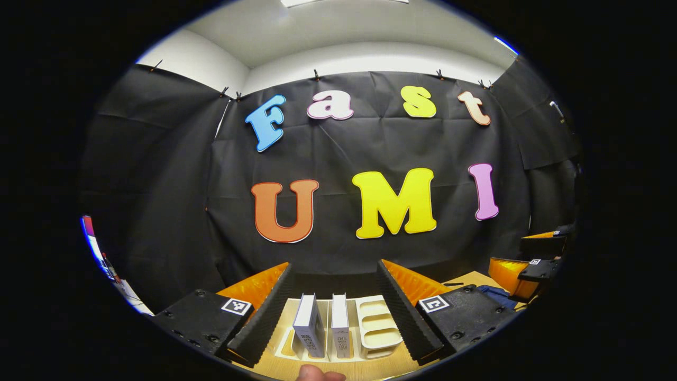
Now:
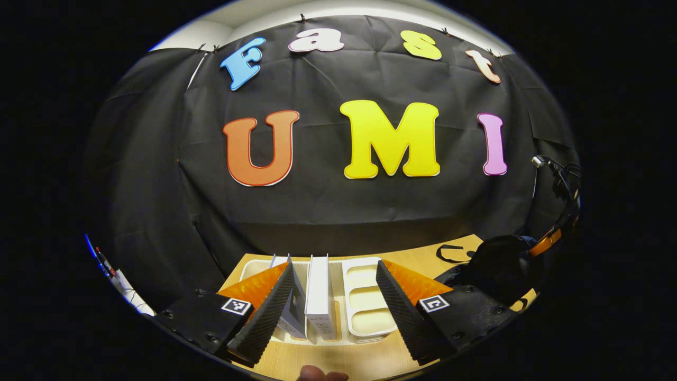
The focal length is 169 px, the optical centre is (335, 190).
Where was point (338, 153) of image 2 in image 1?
[351, 217]
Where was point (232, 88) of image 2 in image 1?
[259, 149]
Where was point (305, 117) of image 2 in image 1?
[324, 186]
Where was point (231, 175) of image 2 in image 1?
[258, 231]
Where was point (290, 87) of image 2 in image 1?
[310, 156]
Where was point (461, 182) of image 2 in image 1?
[456, 231]
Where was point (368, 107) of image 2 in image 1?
[375, 178]
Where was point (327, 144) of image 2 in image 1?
[342, 210]
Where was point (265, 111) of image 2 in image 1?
[289, 178]
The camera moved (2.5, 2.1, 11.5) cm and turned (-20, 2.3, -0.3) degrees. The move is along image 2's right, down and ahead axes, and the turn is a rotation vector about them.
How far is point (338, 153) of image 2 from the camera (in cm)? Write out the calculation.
In image 1: (351, 217)
Lens distortion: small
With the camera's turn undone = (351, 217) rotated by (20, -2.3, 0.3) degrees = (344, 157)
Parallax in x = 344 - 338 = 6 px, too small to triangulate
Depth ~ 47.8 cm
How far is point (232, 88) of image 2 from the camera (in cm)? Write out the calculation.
In image 1: (259, 149)
Lens distortion: too large to triangulate
Depth ~ 42.7 cm
